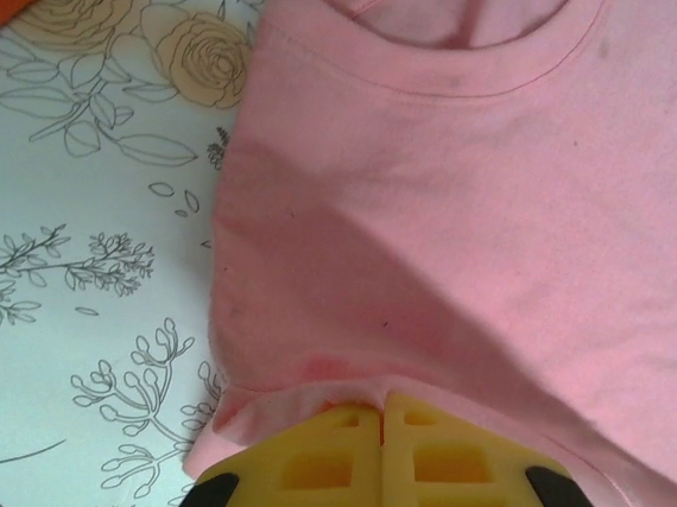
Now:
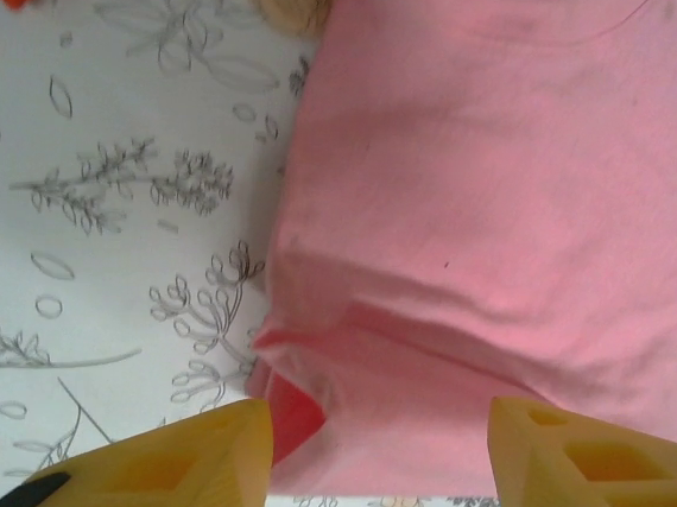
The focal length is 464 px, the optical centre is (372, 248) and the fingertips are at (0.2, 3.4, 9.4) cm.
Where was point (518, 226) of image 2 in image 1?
[461, 278]
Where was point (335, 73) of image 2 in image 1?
[255, 142]
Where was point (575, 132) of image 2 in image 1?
[514, 179]
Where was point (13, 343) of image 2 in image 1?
out of view
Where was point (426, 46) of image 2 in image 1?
[350, 109]
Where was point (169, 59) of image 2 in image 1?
[76, 141]
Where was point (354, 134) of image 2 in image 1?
[280, 202]
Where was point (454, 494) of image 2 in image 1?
out of view
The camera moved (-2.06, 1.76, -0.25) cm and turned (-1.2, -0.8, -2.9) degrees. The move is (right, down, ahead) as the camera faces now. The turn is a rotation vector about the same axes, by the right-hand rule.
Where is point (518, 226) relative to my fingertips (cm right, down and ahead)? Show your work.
Match in image 1: (461, 278)
Lens distortion: small
With the camera's turn undone = (461, 278) rotated by (1.2, 0.8, 2.9) degrees = (466, 273)
Disparity in x = 466 − 518 = -52 px
Pixels from centre = 466 − 372 = 94 px
Depth = (focal length × move right − pixels from centre × move ahead) / disparity = (464 × (-2.06) − 94 × (-0.25)) / (-52) = (-955.84 − (-23.5)) / (-52) = -932.34 / (-52) = 17.9 cm
Right of the camera = (x − centre x) × depth / focal length = (518 − 372) × 17.9 / 464 = 5.6 cm
Down from the camera = (y − centre y) × depth / focal length = (226 − 248) × 17.9 / 464 = -0.8 cm
Offset = (right, down, depth) − fingertips = (5.6, -0.8, 17.9) − (0.2, 3.4, 9.4) = (5.4, -4.2, 8.5) cm
Between the fingers? no
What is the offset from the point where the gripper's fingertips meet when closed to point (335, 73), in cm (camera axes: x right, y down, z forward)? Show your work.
Match in image 1: (255, 142)
Lens distortion: small
With the camera's turn undone = (255, 142) rotated by (1.2, 0.8, 2.9) degrees = (267, 126)
Disparity in x = 267 − 335 = -68 px
Pixels from centre = 267 − 372 = -105 px
Depth = (focal length × move right − pixels from centre × move ahead) / disparity = (464 × (-2.06) − (-105) × (-0.25)) / (-68) = (-955.84 − 26.25) / (-68) = -982.09 / (-68) = 14.4 cm
Right of the camera = (x − centre x) × depth / focal length = (335 − 372) × 14.4 / 464 = -1.1 cm
Down from the camera = (y − centre y) × depth / focal length = (73 − 248) × 14.4 / 464 = -5.4 cm
Offset = (right, down, depth) − fingertips = (-1.1, -5.4, 14.4) − (0.2, 3.4, 9.4) = (-1.3, -8.8, 5.0) cm
Between the fingers? no
